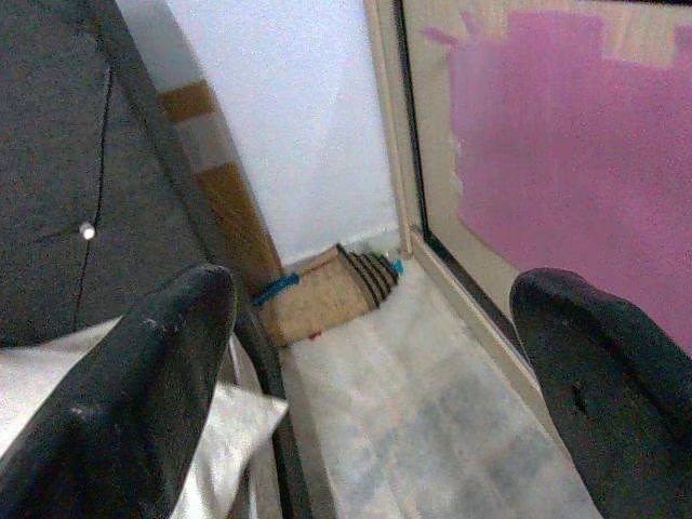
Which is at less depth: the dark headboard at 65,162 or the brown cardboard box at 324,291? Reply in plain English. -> The dark headboard sits closer.
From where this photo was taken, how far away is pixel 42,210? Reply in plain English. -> Its depth is about 59 cm.
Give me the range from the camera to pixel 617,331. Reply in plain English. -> That's 7 cm.
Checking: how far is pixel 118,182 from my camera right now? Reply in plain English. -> Close to 59 cm.
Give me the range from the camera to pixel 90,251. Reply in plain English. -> Roughly 64 cm.
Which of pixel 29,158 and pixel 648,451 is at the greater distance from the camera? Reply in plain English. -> Pixel 29,158, I'd say.
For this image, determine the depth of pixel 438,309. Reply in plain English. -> The depth is 110 cm.
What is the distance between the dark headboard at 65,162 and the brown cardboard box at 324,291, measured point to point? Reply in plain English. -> That's roughly 66 cm.
